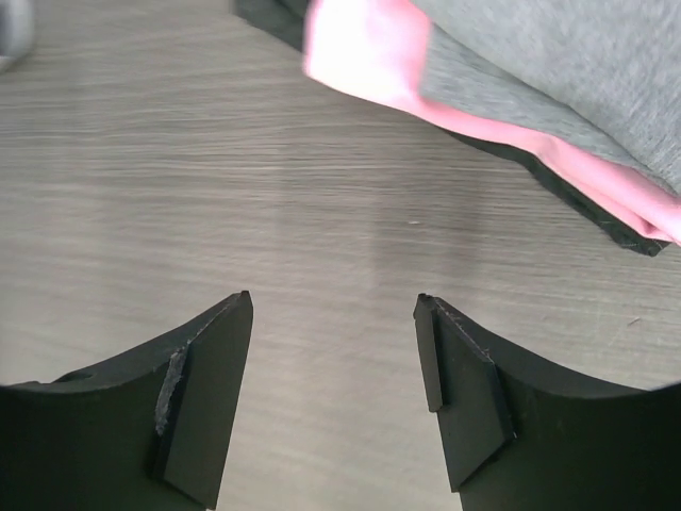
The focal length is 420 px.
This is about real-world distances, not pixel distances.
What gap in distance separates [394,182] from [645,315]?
0.15 meters

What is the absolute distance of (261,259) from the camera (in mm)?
295

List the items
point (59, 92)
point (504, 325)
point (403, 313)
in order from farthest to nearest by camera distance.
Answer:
point (59, 92)
point (403, 313)
point (504, 325)

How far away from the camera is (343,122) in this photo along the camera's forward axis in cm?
26.3

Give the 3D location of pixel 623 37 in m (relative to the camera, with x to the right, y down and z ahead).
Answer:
(0.113, -0.087, 0.166)

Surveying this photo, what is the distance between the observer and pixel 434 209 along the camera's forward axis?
24.5 cm

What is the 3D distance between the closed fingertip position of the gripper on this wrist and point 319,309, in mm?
133

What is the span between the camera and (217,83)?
0.30 m

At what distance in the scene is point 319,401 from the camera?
0.941 ft

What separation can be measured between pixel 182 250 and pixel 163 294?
42 millimetres

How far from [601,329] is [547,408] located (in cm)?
19.2

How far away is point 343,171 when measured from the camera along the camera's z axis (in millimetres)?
265

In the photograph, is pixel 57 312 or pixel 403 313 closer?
pixel 403 313

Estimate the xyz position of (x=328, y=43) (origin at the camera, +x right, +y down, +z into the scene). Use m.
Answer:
(-0.008, -0.118, 0.231)

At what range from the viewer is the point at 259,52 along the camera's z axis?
0.28m

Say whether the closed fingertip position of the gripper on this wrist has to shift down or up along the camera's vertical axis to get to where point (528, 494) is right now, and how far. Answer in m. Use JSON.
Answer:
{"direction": "down", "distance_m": 0.023}

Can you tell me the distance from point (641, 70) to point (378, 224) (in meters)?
0.15

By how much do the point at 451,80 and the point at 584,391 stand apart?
0.17 metres

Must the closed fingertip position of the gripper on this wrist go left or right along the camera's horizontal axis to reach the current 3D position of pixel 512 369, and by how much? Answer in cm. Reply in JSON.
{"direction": "right", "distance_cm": 3.6}

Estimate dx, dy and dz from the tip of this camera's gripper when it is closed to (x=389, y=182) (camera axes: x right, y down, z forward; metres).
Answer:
(0.032, -0.062, 0.105)

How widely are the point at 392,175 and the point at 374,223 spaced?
3.1cm

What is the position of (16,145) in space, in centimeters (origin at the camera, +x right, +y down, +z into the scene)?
(-30.8, -10.3, 38.9)

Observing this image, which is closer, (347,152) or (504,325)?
(504,325)

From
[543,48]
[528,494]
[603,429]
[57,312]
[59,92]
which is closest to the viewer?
[603,429]

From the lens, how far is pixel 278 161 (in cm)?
28.3

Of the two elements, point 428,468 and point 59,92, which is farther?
point 59,92

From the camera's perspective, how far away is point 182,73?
30.8cm
